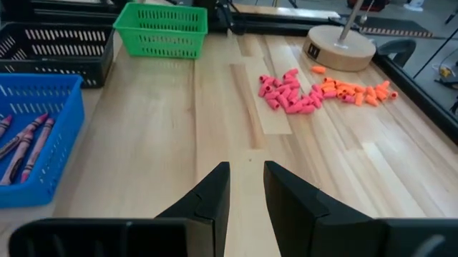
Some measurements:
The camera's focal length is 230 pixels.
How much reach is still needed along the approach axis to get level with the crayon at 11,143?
13.9 cm
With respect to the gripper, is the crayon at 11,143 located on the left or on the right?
left
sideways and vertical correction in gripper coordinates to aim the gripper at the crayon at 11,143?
25.3 cm left, 4.9 cm down
